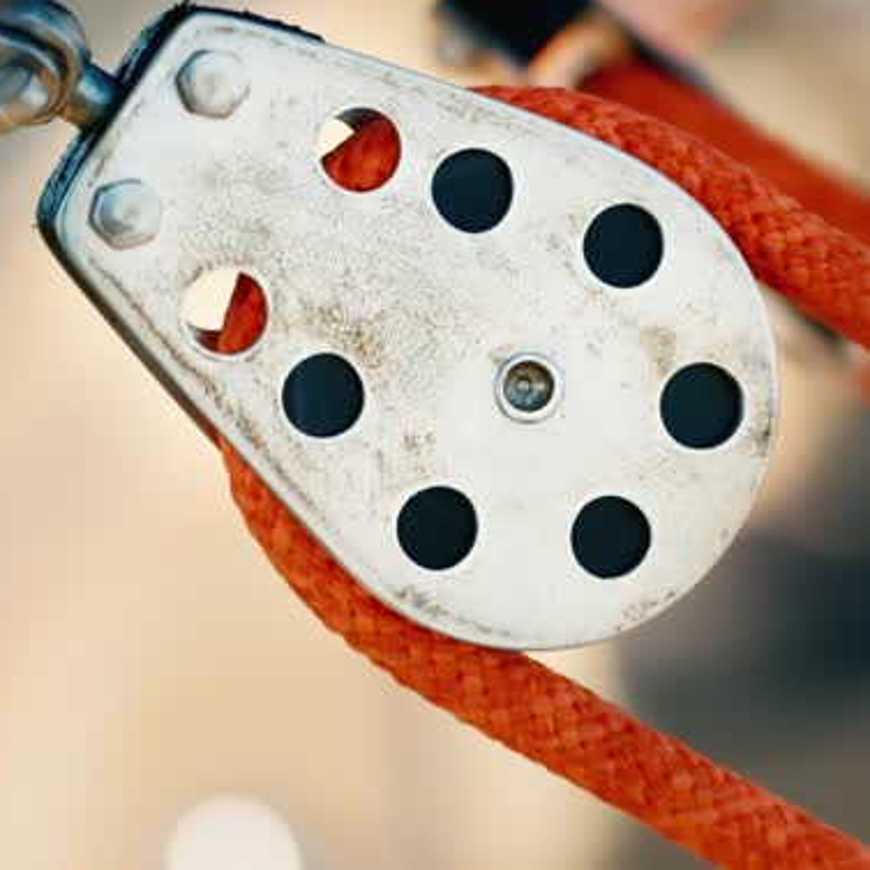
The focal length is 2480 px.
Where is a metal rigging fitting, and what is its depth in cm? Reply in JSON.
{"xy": [435, 326], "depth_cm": 34.0}
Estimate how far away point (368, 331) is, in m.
0.339
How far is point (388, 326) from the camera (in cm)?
34.0
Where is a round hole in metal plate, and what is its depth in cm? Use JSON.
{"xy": [702, 407], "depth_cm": 34.3}
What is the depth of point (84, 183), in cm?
33.5
